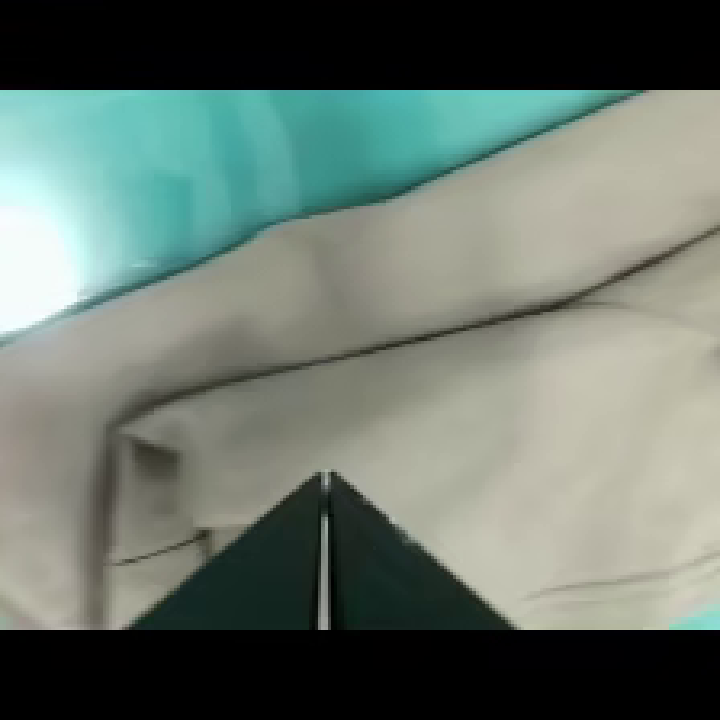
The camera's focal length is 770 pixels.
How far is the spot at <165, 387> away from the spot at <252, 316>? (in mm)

~34 mm

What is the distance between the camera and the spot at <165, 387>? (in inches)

~9.2 in

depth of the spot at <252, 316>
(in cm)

~23.6 cm

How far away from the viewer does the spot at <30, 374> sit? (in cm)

~22.5 cm

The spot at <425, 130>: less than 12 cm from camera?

no

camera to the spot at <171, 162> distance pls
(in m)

~0.223 m

